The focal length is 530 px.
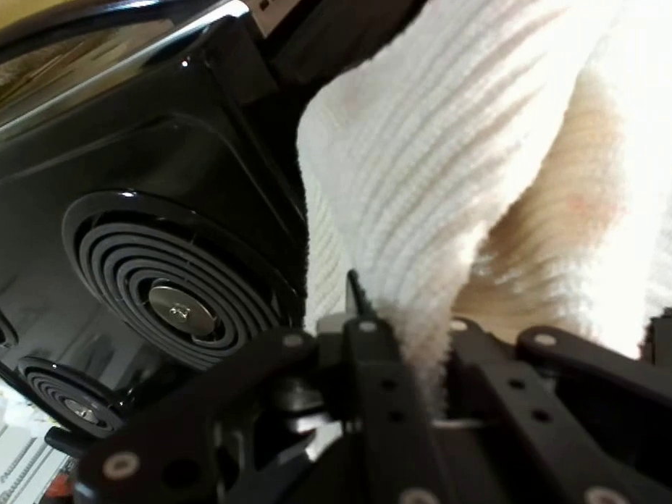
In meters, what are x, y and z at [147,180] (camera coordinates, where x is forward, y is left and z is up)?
(0.333, 0.121, 0.046)

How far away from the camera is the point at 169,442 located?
87mm

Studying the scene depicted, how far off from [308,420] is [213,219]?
0.232 m

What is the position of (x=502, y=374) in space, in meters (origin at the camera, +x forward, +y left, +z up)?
(0.105, -0.032, -0.024)

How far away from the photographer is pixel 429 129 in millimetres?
131

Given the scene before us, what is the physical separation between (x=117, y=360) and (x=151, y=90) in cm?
41.6

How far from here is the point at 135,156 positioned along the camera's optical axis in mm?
319

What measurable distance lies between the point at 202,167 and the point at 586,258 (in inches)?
8.54

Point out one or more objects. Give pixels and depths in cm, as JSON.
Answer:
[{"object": "stove", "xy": [179, 153], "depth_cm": 30.1}, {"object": "towel", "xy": [439, 160], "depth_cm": 13.0}]

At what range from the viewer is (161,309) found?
1.440 ft

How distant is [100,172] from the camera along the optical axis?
34.5 centimetres

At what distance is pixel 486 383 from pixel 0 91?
0.614 metres

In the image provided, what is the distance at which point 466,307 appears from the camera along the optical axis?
15.8cm

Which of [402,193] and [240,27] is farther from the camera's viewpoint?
[240,27]

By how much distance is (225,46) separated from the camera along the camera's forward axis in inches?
10.14

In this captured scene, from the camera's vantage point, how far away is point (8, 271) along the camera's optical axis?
20.80 inches

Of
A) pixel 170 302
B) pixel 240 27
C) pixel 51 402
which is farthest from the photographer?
pixel 51 402

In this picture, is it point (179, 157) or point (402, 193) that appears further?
point (179, 157)
